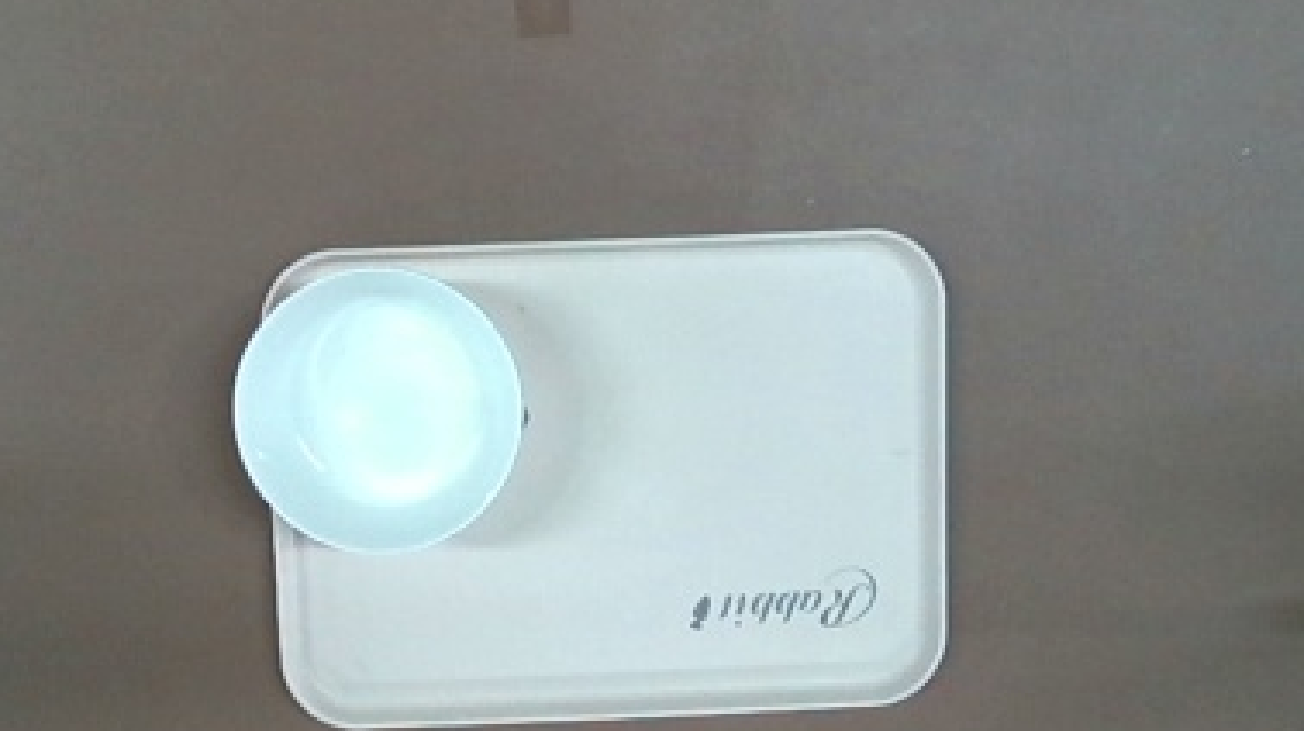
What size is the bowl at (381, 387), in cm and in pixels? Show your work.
Actual size ≈ 12.0 cm
Edge pixels: (236, 410), (522, 410)
Size in the image = 522 − 236 = 286 px
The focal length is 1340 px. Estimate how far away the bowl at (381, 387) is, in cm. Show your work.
Distance from the camera = focal length × actual size ÷ size in the image = 1340 × 12.0 ÷ 286 = 56.2 cm
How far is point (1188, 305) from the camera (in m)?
0.605
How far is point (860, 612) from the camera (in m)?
0.616
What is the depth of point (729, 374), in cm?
60.4
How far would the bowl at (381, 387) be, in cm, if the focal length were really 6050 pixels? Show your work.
Distance from the camera = focal length × actual size ÷ size in the image = 6050 × 12.0 ÷ 286 = 253.8 cm
